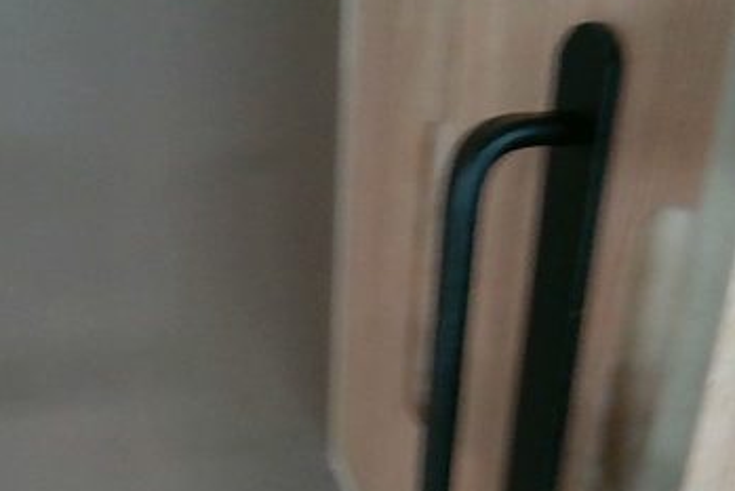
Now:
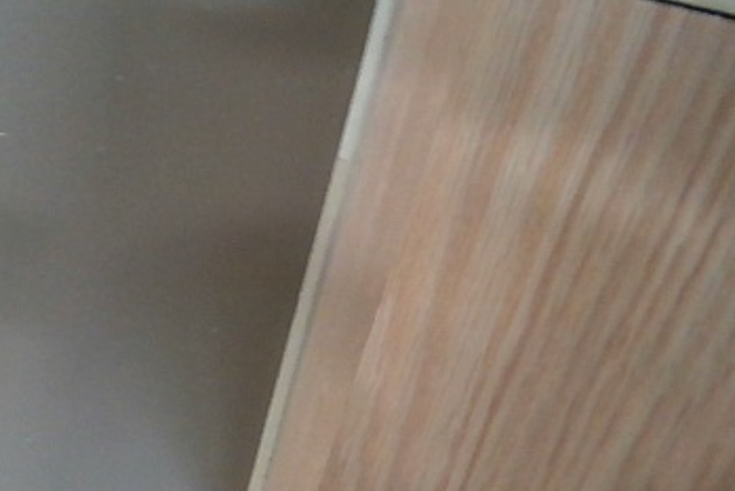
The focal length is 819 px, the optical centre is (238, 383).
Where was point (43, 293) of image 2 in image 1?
[133, 208]
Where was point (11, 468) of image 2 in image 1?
[132, 358]
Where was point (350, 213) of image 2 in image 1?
[351, 105]
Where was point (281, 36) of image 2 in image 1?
out of view
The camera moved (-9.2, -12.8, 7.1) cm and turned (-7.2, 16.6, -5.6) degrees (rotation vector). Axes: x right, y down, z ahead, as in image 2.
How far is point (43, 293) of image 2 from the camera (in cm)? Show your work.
In image 1: (133, 208)
Lens distortion: small
Corrected for the turn = (133, 208) rotated by (7.2, -16.6, 5.6) degrees = (-108, 53)
Disparity in y = 53 - 293 = -240 px
Pixels from centre = 53 - 383 = -330 px
Depth = (focal length * move down - pixels from centre * move ahead) / disparity = (819 * (-12.8) - (-330) * 7.1) / (-240) = (-10483.2 - (-2343)) / (-240) = -8140.2 / (-240) = 33.9 cm
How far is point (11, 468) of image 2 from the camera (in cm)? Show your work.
In image 1: (132, 358)
Lens distortion: small
Corrected for the turn = (132, 358) rotated by (7.2, -16.6, 5.6) degrees = (-121, 223)
Disparity in y = 223 - 468 = -245 px
Pixels from centre = 223 - 383 = -160 px
Depth = (focal length * move down - pixels from centre * move ahead) / disparity = (819 * (-12.8) - (-160) * 7.1) / (-245) = (-10483.2 - (-1136)) / (-245) = -9347.2 / (-245) = 38.2 cm
